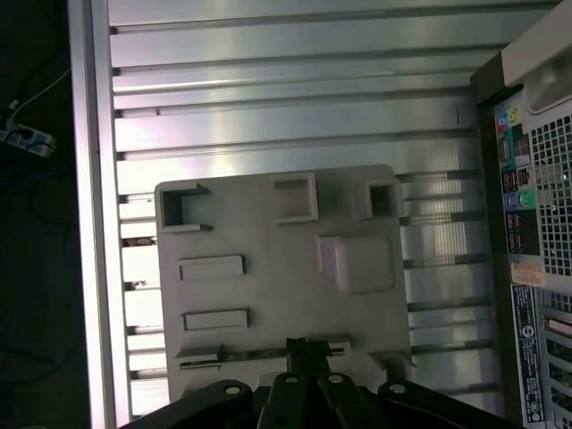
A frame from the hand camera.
the power strip near 19,138 depth (from camera) = 111.0 centimeters
the point at 542,150 depth (from camera) = 26.2 centimeters
the point at 155,349 depth (from camera) = 31.8 centimeters
the point at 13,224 depth (from camera) = 112.5 centimeters
the point at 91,301 depth (from camera) = 31.6 centimeters
the point at 37,96 depth (from camera) = 115.1 centimeters
direct distance the point at 13,224–the power strip near 19,138 = 27.7 centimeters
the point at 37,96 ↔ the point at 447,261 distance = 134.5 centimeters
